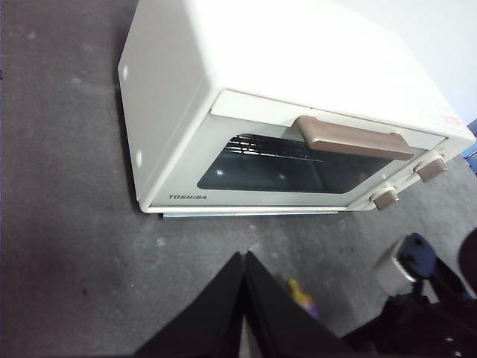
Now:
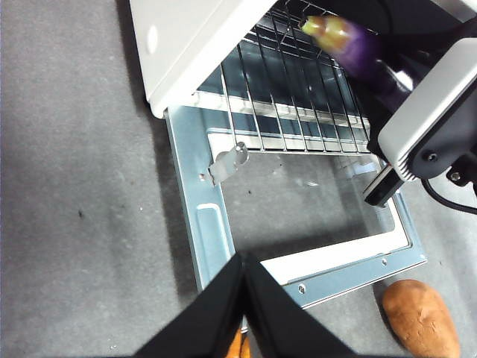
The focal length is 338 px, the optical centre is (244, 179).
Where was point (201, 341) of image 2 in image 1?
on the gripper
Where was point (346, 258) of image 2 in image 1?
hidden
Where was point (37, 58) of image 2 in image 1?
[60, 179]
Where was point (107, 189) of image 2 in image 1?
[106, 271]
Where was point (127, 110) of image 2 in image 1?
[124, 209]
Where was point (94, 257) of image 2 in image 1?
[93, 325]
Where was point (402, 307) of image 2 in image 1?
out of view
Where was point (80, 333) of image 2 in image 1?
out of view
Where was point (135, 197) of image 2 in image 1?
[128, 275]
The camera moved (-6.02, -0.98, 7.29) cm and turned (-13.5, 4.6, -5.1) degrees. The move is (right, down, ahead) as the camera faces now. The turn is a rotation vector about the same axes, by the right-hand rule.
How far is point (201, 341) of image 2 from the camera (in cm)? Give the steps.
In image 1: it moves with the camera, so can't triangulate
Depth by eye ≈ 7.1 cm
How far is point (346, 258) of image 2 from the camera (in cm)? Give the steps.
In image 1: hidden, so can't triangulate
Depth by eye ≈ 30.7 cm
